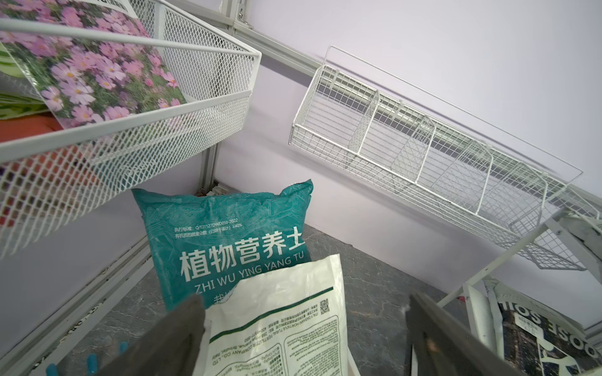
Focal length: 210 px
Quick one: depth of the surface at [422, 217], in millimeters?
574 mm
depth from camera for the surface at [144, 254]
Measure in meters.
0.420 m
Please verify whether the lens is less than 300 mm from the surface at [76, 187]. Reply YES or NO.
YES
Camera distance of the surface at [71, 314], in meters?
0.329 m
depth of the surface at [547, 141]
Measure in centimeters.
42.1 cm
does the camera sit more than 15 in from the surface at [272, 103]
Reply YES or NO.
YES
